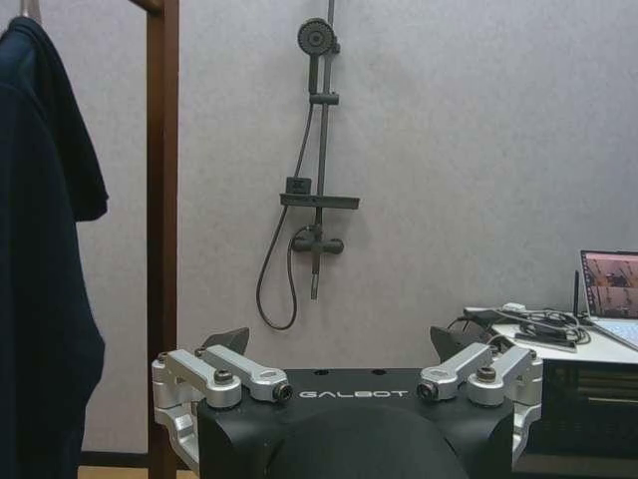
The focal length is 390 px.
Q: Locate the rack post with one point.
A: (163, 200)
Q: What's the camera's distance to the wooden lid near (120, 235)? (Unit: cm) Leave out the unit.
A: Not in the image
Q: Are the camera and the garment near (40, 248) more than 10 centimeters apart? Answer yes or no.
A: Yes
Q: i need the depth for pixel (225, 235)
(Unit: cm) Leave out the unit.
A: 150
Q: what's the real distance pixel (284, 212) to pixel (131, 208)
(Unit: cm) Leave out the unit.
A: 59
